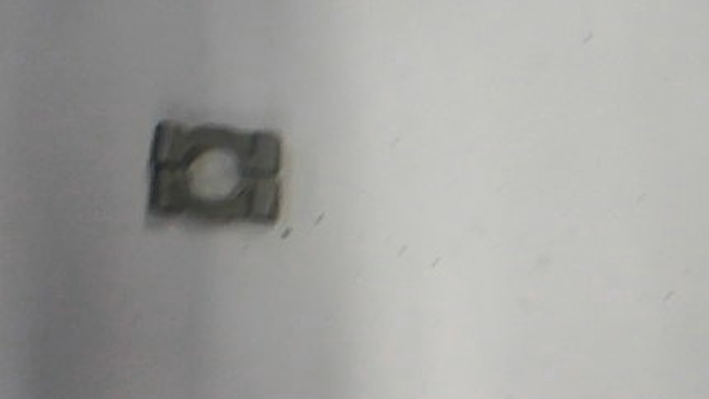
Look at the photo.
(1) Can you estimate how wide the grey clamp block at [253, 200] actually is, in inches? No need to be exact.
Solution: 2 in
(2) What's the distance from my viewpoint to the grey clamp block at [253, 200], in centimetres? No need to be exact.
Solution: 32 cm
